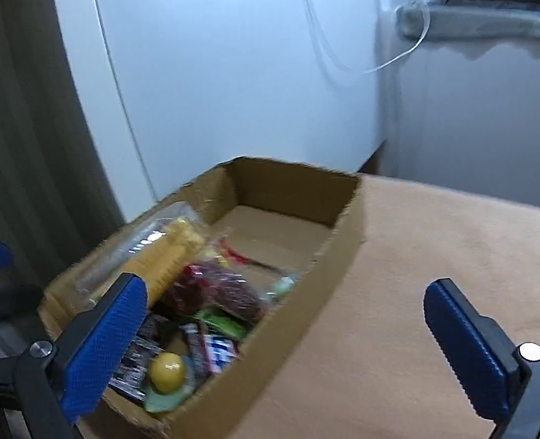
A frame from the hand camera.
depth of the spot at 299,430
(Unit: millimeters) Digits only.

179

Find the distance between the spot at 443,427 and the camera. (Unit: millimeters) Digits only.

156

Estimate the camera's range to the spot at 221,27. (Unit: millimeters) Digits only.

327

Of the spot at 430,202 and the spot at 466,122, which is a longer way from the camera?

spot at 466,122

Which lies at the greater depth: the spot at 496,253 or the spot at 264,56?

spot at 264,56

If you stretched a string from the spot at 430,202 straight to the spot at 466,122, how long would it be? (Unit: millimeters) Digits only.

441

